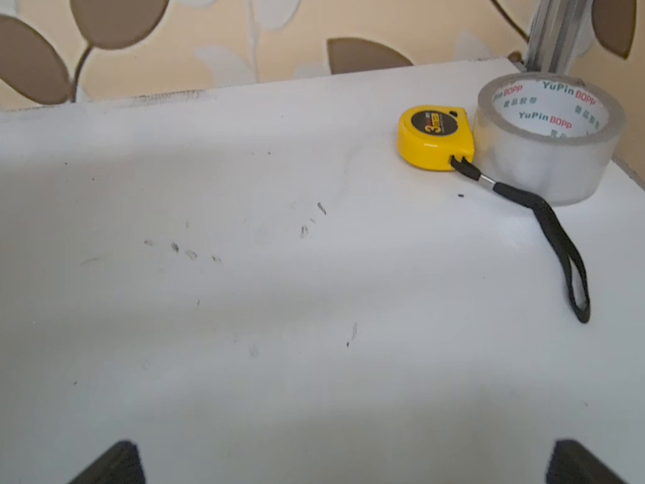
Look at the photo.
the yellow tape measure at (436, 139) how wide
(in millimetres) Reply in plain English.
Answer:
Measured across, the yellow tape measure at (436, 139) comes to 55 millimetres.
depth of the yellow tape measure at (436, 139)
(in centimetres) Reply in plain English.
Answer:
From the viewpoint of this photo, the yellow tape measure at (436, 139) is 29.4 centimetres away.
